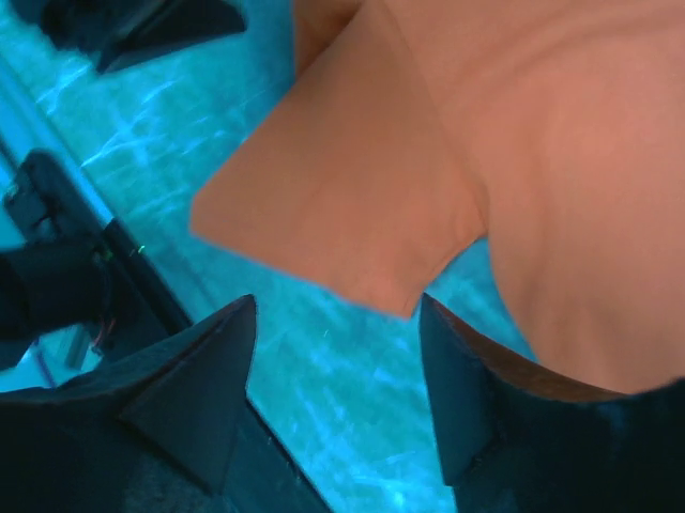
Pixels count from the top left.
how much further is the spot at (285, 172) than the spot at (622, 257) from the cam
(in meters) Tell me briefly. 0.057 m farther.
i need the depth for the spot at (461, 249)
(in meters) Answer in a sentence. I'd estimate 0.215 m.
ok so the spot at (136, 115) and the spot at (339, 17), which one is further away from the camera in this shot
Tell me briefly. The spot at (136, 115), I'd say.
